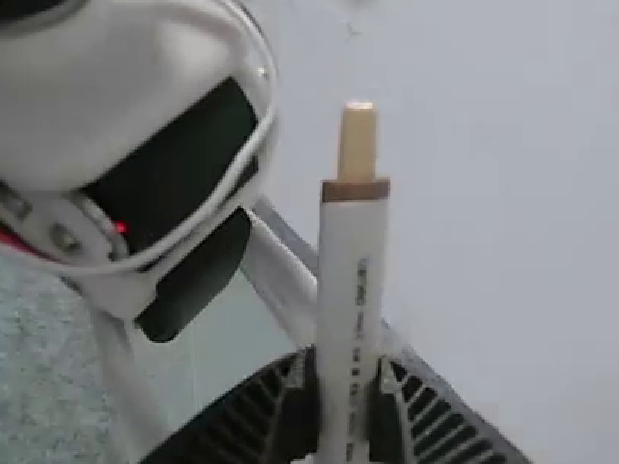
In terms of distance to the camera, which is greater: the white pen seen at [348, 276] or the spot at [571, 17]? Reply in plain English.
Seen from the camera, of the white pen seen at [348, 276] and the spot at [571, 17] the further one is the spot at [571, 17].
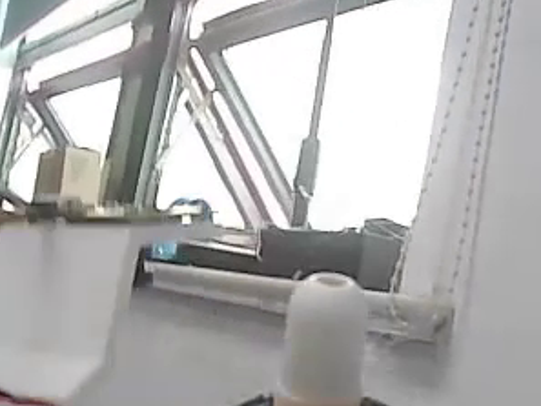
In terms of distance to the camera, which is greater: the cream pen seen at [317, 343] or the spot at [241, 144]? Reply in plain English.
Seen from the camera, of the cream pen seen at [317, 343] and the spot at [241, 144] the further one is the spot at [241, 144].
